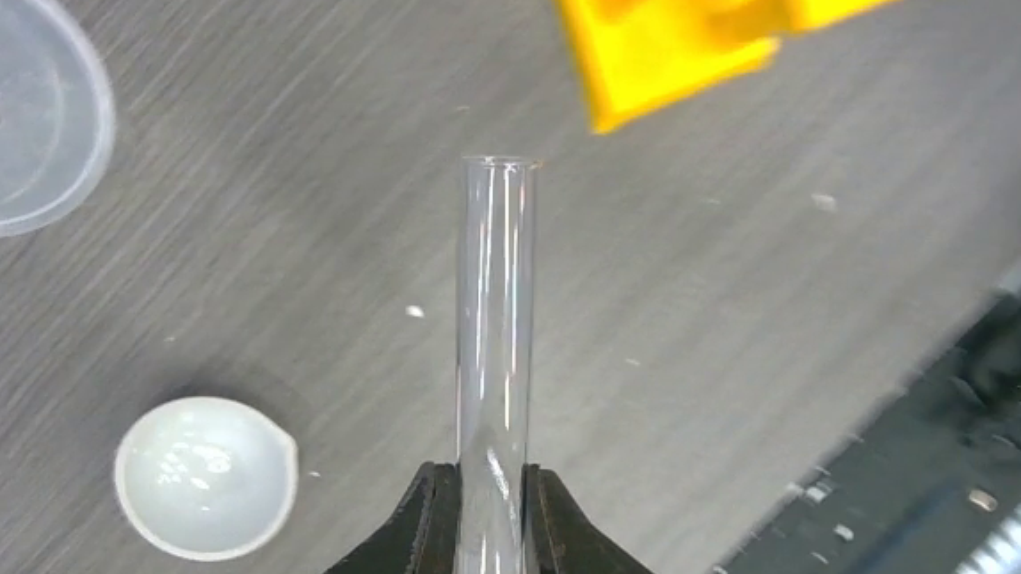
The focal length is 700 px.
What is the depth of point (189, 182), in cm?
25.9
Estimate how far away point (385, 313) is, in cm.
28.3
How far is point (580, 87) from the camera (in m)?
0.275
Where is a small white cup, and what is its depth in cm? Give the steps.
Position in the image: (207, 470)
Endpoints: (114, 478), (296, 478)
Span in pixels = 296 - 114 = 182 px
True span ~ 6.5 cm
Distance = focal length * true span / span in pixels = 700 * 6.5 / 182 = 25.0 cm
